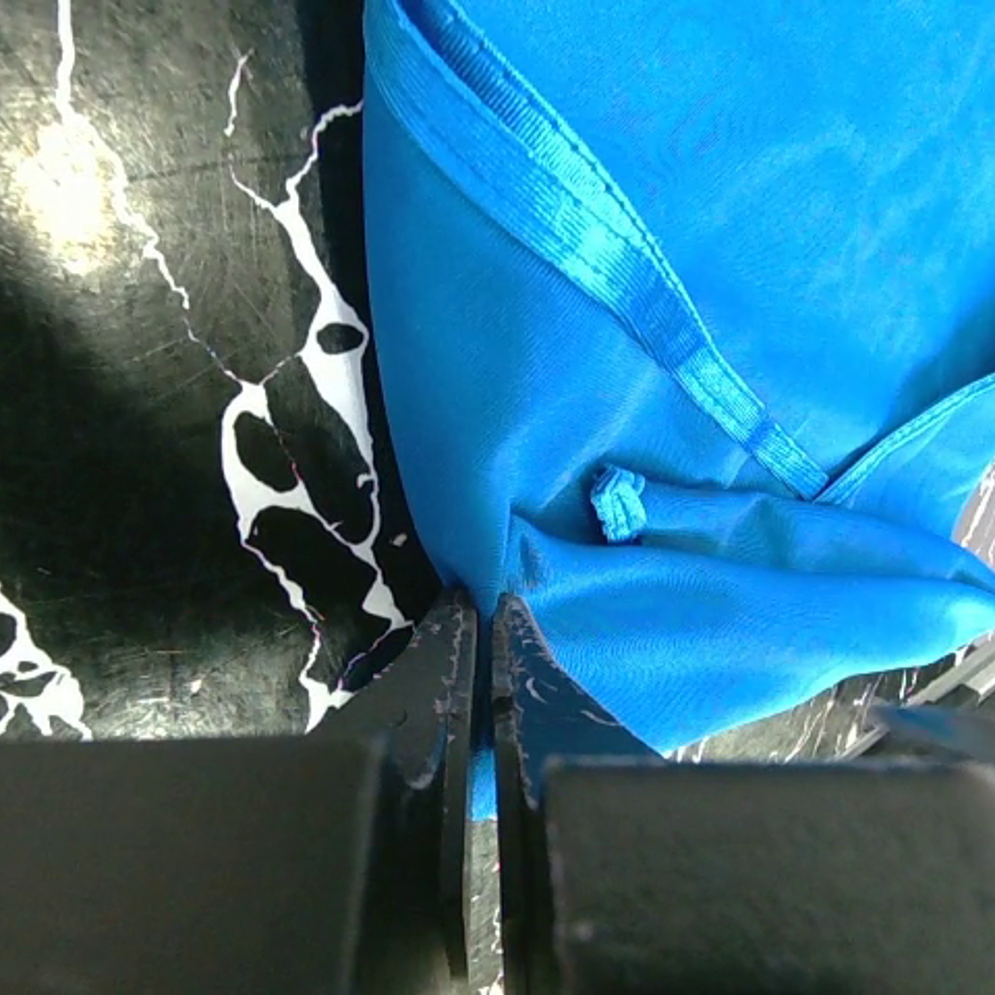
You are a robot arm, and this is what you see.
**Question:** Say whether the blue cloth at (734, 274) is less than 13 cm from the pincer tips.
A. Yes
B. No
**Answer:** A

